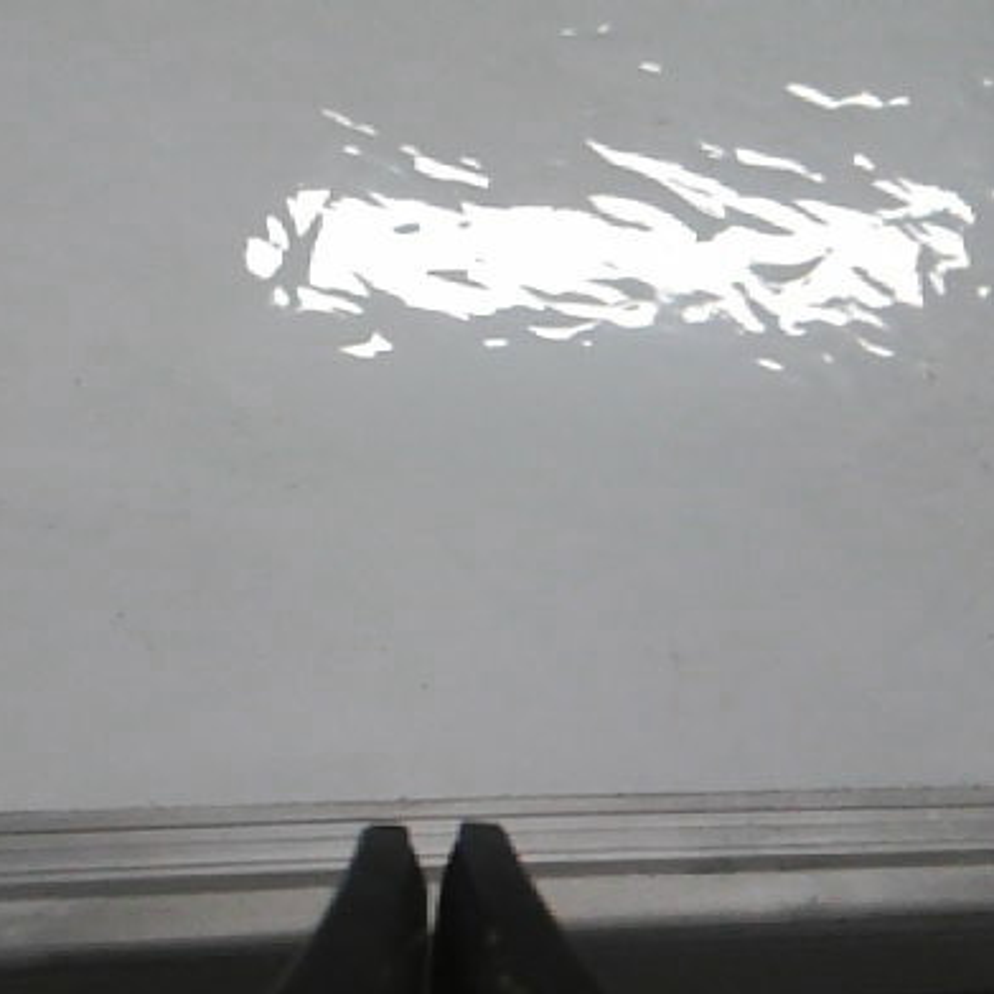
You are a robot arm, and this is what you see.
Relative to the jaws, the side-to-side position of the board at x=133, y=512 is 4.1 cm left.
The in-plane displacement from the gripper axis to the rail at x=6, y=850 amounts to 5.5 cm left and 2.1 cm down.
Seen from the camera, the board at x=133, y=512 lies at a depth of 17.6 cm.
